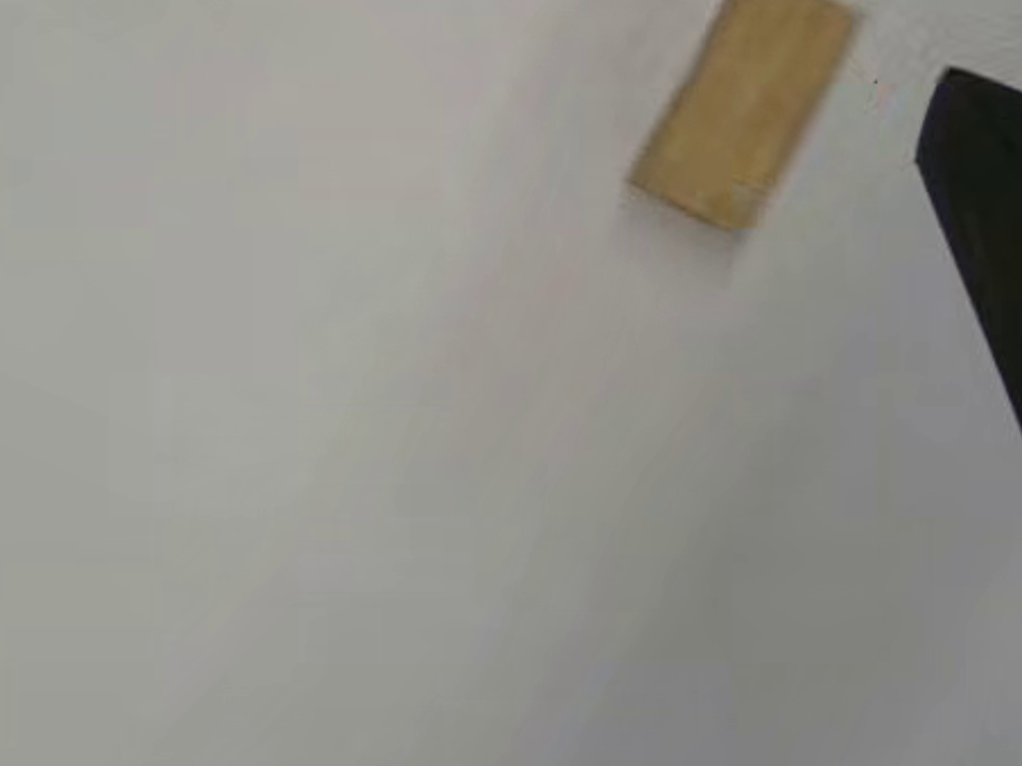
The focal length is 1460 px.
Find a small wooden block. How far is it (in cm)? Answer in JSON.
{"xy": [745, 102], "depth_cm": 34.1}
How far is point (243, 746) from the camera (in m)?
0.387
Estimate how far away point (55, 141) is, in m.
0.402
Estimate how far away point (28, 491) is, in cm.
39.9
